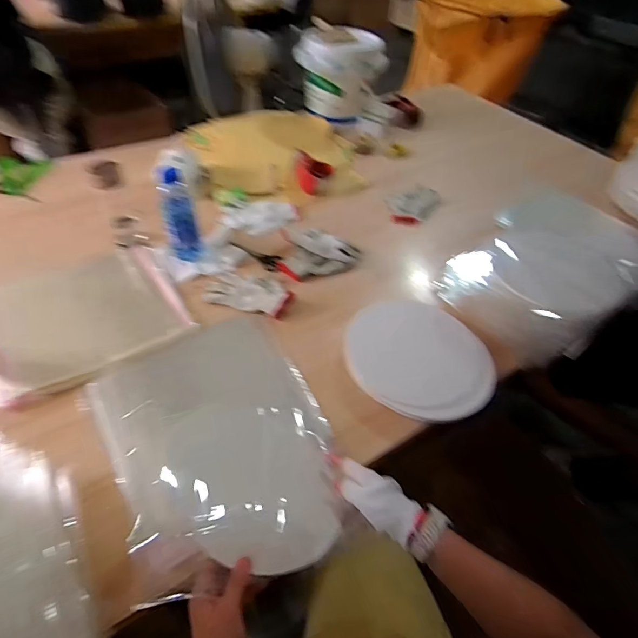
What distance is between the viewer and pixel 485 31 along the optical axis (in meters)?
1.991

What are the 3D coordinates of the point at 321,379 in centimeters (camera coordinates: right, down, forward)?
(0.4, 11.1, 72.5)

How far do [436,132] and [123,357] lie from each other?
1.407 m

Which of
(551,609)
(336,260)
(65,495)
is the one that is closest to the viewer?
(551,609)

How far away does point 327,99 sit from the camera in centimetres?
127.5

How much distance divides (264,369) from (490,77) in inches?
87.07

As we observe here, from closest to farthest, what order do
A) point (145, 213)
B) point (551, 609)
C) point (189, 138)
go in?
1. point (551, 609)
2. point (145, 213)
3. point (189, 138)

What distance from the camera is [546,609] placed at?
0.407 meters

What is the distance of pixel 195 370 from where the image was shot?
0.709 metres

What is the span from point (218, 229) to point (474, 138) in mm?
979

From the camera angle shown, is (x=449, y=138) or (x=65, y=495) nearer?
(x=65, y=495)

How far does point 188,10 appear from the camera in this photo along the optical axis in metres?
1.142

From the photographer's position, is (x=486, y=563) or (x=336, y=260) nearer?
(x=486, y=563)

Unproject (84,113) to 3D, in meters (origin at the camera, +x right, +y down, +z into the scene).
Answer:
(-1.142, -1.000, 1.939)

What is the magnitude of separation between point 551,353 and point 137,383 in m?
0.717

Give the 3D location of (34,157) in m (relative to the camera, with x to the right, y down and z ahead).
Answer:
(-1.495, -0.852, 2.094)

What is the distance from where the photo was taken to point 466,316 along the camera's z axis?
2.677 feet

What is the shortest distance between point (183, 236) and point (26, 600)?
2.106 ft

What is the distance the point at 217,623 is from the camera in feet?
1.257

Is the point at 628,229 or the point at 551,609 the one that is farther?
the point at 628,229

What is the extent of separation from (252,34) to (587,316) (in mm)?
1255

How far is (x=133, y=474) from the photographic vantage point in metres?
0.585

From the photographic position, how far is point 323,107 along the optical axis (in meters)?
1.311
